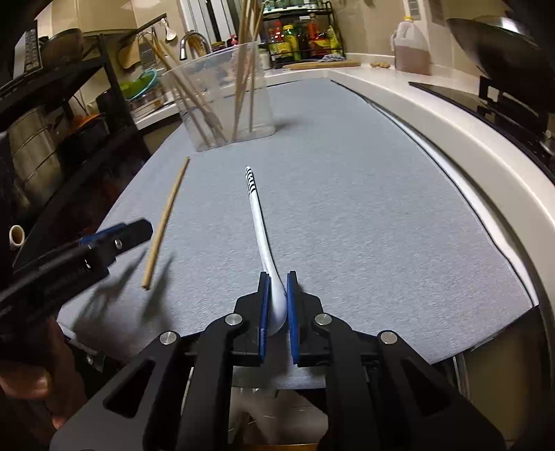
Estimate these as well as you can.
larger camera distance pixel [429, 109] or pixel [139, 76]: Pixel [139, 76].
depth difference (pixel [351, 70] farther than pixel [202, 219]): 325 mm.
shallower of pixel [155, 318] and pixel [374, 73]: Pixel [155, 318].
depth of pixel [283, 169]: 234 mm.
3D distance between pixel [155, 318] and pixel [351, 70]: 776 mm.
